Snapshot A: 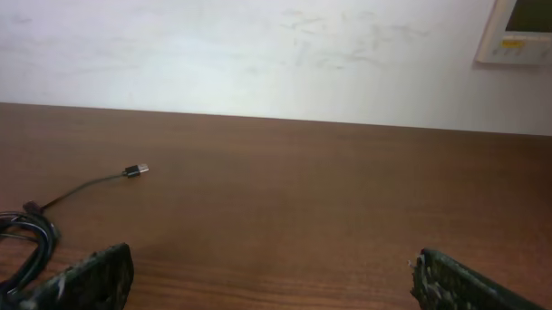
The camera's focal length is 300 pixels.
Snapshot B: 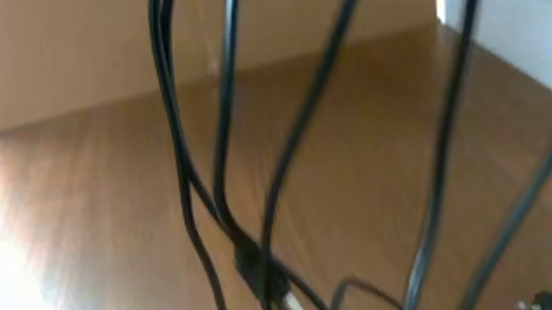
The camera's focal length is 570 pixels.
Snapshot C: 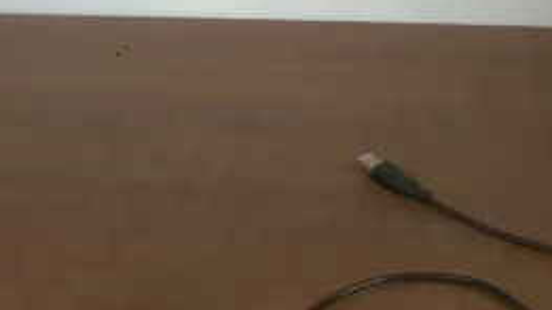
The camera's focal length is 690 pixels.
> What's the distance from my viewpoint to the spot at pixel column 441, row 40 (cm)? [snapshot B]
93.9
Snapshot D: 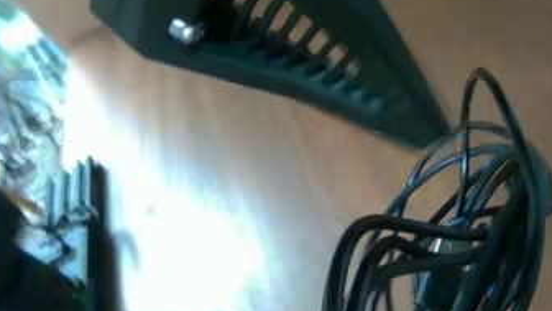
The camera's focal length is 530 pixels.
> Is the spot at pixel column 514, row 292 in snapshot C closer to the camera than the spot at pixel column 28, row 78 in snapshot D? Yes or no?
Yes
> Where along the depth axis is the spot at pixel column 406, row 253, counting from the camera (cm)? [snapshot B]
55.3
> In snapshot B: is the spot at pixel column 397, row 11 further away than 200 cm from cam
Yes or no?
No
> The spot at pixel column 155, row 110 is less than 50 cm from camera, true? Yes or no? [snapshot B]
No
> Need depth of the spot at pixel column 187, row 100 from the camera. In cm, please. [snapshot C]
51.3
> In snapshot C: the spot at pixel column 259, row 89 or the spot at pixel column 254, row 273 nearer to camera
spot at pixel column 254, row 273
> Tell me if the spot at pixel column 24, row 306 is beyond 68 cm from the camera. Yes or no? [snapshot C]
No
